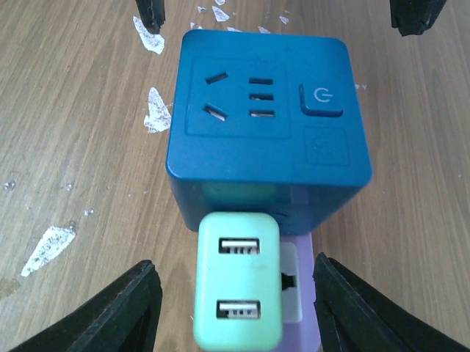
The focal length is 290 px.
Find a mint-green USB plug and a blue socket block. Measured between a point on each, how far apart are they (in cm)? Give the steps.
Mint-green USB plug: at (237, 300), depth ≈ 8.3 cm
Blue socket block: at (268, 136), depth ≈ 8.4 cm
Offset in the image plane ≈ 4.9 cm
Depth offset = 8.4 - 8.3 = 0.1 cm
Straight-line distance = sqrt(offset in the image plane^2 + depth offset^2) = sqrt(4.9^2 + 0.1^2) = 4.9 cm
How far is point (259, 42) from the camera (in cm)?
10.0
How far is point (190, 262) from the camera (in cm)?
15.5
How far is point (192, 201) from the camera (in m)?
0.091
